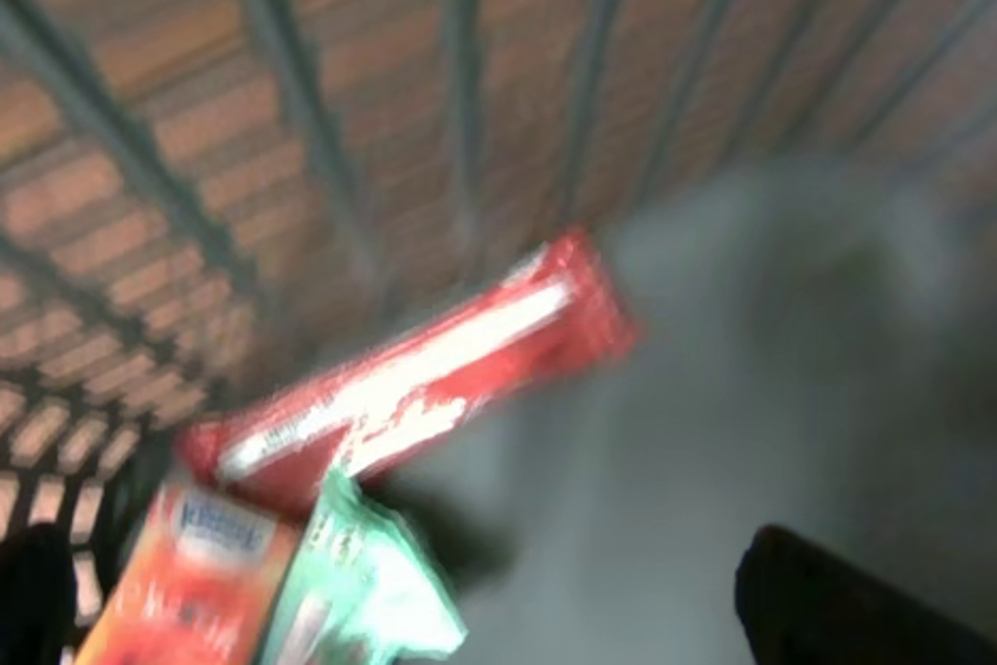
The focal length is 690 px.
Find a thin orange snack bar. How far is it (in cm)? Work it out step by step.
Position in the image: (167, 651)
Opposite edges: (117, 588), (256, 643)
Size in pixels = sqrt((256 - 117)**2 + (643 - 588)**2) = 149 px
Physical size ~ 5.0 cm
Depth = focal length * physical size / size in pixels = 690 * 5.0 / 149 = 23.2 cm
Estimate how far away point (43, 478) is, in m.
0.236
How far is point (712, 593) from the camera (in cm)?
25.7
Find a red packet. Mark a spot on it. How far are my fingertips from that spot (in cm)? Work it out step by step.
Where the fingertips would meet: pixel (393, 564), depth ~ 9.5 cm
Red packet: pixel (546, 327), depth ~ 27.9 cm
Forward = object depth - fingertip depth = 27.9 - 9.5 = 18.4 cm
Right of the fingertips ~ 6.0 cm
Down from the fingertips ~ -3.1 cm
Distance = sqrt(forward**2 + right**2 + down**2) = sqrt(18.4**2 + 6.0**2 + (-3.1)**2) = 19.6 cm
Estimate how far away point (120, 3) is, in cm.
11.2
